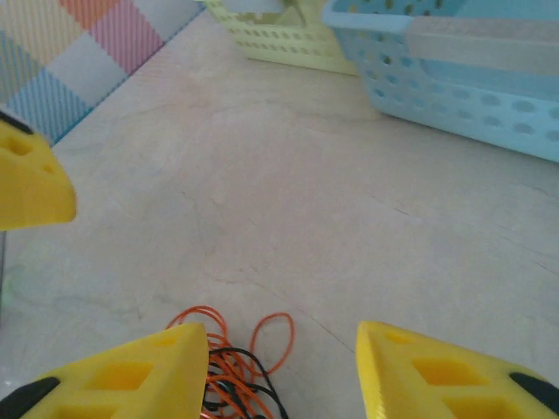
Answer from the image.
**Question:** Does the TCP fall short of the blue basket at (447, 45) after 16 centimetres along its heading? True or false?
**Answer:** false

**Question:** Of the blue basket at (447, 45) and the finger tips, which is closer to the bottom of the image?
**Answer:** the finger tips

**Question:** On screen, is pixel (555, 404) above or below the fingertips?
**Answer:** below

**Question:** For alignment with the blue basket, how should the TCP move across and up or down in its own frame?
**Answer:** right 6.9 centimetres and up 7.2 centimetres

